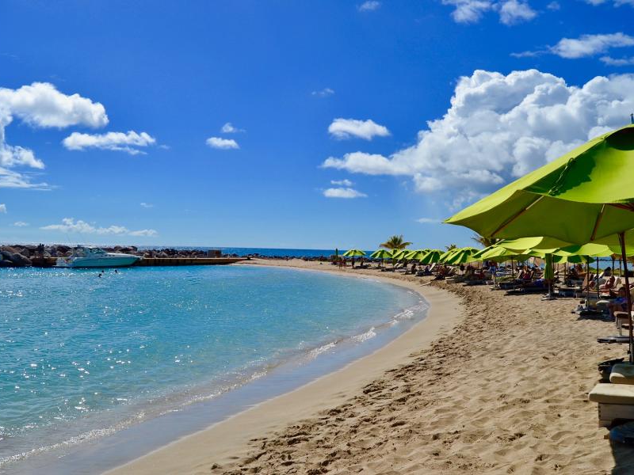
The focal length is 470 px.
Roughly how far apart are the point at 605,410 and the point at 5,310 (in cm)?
2830

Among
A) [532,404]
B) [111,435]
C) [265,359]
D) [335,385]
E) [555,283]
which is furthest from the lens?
[555,283]

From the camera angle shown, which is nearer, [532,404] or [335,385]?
[532,404]

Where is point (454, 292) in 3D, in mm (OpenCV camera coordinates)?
(8384, 3364, 28907)

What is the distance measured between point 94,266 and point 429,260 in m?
56.6

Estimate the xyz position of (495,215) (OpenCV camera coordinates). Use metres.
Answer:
(1.73, -0.21, 4.59)

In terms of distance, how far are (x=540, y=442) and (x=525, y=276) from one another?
78.0 feet

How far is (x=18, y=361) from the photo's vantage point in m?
13.0

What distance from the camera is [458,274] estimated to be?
40.4 metres

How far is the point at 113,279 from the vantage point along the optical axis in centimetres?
5132

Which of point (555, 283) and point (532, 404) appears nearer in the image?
point (532, 404)

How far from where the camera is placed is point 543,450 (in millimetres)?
4511

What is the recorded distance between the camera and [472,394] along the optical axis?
6.81 meters

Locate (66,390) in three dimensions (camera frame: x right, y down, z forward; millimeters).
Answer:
(-5298, 3252, 10063)

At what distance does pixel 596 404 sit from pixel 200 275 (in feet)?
184

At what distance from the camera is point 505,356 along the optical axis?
30.1 feet

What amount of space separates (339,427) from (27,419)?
5.72m

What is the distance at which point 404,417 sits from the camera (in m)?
6.30

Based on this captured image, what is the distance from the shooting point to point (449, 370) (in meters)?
8.82

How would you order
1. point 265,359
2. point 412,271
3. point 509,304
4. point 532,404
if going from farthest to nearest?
1. point 412,271
2. point 509,304
3. point 265,359
4. point 532,404

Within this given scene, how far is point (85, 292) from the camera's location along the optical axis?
36.4 meters

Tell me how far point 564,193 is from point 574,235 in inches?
109
